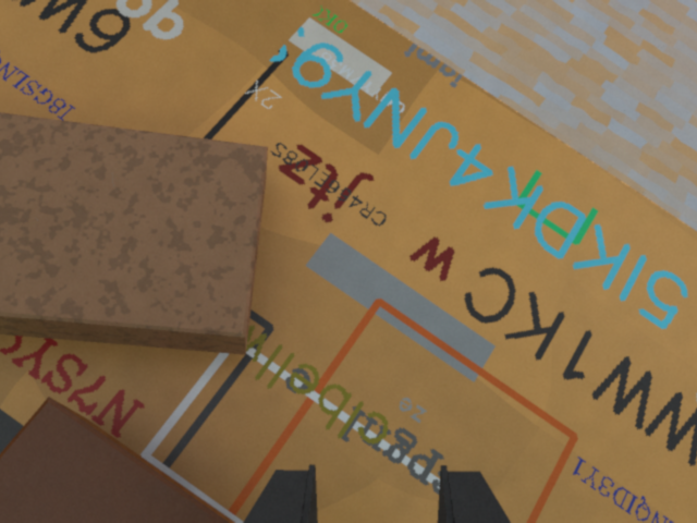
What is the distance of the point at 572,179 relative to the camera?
23.3cm

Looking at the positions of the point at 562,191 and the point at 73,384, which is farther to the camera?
the point at 562,191

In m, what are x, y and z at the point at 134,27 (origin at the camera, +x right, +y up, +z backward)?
(-0.070, 0.077, -0.230)

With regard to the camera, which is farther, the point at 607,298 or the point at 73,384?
the point at 607,298

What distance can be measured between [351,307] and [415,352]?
0.077ft

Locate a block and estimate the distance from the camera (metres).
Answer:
(76, 479), 0.145 metres

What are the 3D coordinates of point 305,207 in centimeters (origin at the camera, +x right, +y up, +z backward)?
(-1.3, 1.7, -21.6)

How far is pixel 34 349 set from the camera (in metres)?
0.191

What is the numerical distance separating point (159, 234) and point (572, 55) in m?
1.370

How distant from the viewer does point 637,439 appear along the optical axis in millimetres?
205

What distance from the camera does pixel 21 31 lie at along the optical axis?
0.223m

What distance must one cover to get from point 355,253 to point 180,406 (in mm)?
68

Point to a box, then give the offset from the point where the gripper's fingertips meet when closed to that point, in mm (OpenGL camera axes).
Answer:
(84,231), offset (-74, 53, -49)

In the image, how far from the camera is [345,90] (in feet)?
0.763

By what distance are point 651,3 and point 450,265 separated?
150.6 cm

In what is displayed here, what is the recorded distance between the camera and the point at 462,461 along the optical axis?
0.643 feet

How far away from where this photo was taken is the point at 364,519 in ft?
0.614

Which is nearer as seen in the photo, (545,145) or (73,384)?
(73,384)

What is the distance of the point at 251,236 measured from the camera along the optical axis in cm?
18.6
